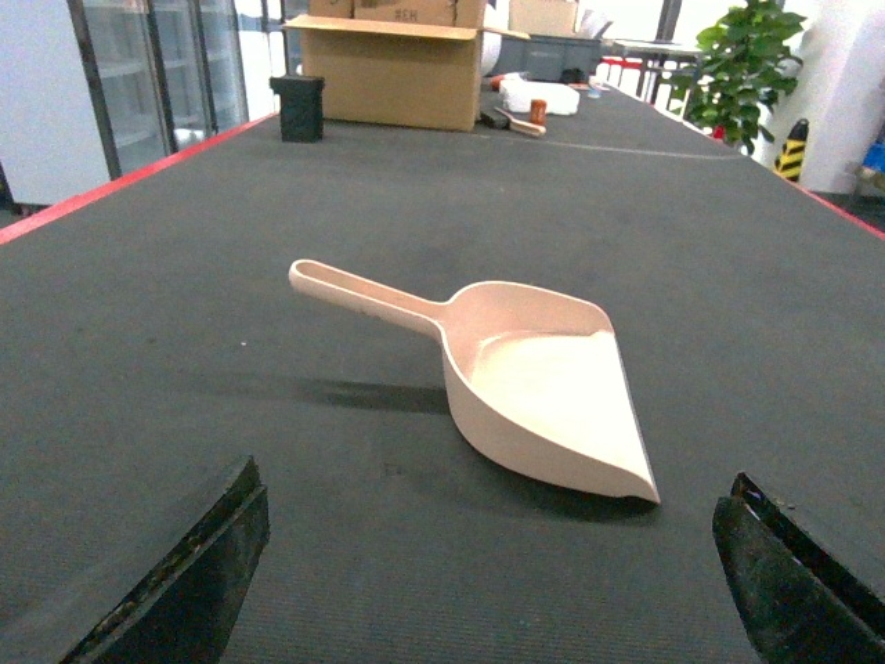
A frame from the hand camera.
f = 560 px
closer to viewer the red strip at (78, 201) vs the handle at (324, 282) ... The handle.
